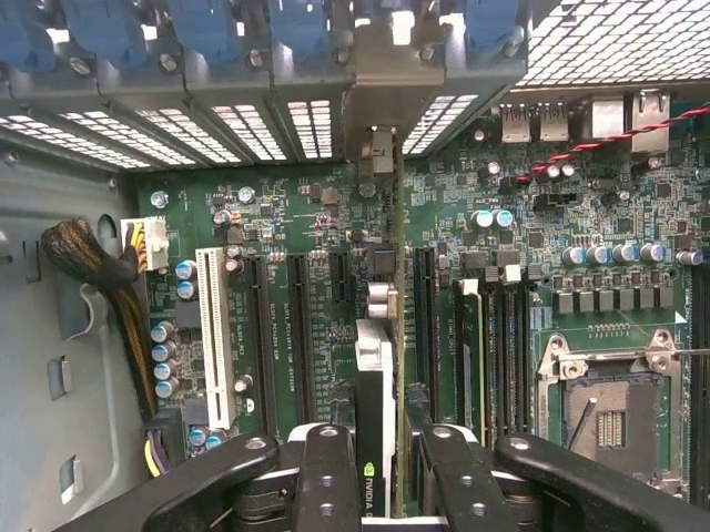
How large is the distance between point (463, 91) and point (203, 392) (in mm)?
182

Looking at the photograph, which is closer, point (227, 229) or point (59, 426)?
point (59, 426)

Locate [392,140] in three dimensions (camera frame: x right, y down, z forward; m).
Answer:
(0.012, -0.043, 0.142)

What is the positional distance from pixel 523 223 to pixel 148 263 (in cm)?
17.7

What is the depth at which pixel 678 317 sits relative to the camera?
0.733ft

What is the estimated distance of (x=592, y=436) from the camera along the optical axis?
22.5cm

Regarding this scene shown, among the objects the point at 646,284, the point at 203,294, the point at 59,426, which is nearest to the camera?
the point at 59,426

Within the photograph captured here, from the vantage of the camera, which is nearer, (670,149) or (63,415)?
(63,415)

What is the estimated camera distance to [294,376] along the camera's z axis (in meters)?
0.218

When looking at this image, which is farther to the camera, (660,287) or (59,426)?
(660,287)

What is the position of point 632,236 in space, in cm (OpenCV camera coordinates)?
(14.2, -1.8, 22.0)

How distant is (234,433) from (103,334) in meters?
0.080

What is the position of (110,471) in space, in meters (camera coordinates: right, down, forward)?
(-0.105, 0.086, 0.186)

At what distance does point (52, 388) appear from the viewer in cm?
15.2

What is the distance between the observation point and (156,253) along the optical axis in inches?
7.77

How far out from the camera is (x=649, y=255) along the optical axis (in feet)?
0.701

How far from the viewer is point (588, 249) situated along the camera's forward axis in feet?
0.713

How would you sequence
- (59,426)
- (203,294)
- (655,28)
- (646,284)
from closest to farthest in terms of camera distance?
(655,28), (59,426), (203,294), (646,284)

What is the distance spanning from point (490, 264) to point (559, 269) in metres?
0.036

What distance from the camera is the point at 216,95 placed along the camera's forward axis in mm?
108

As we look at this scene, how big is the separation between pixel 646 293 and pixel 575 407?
0.222 feet

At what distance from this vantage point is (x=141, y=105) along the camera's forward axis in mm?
112

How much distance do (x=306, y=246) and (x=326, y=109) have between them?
0.097 metres
